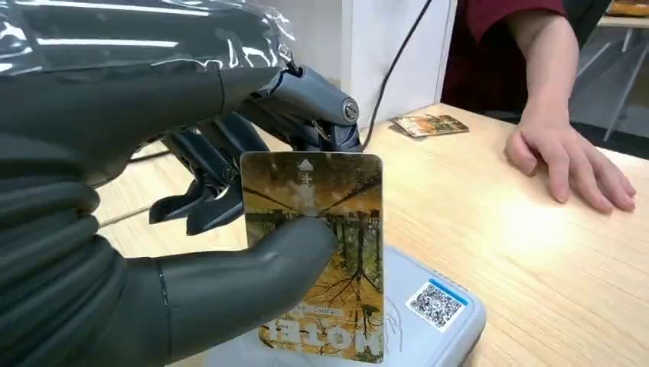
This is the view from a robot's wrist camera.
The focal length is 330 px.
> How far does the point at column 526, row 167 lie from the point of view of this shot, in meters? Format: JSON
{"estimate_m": 0.340}
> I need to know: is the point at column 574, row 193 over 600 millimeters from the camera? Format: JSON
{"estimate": false}
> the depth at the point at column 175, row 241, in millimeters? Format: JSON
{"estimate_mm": 256}
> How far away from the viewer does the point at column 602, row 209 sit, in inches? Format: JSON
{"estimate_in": 11.2}
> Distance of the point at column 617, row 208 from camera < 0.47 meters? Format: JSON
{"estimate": true}
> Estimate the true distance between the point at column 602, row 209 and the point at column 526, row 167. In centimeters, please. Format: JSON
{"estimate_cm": 7.7}
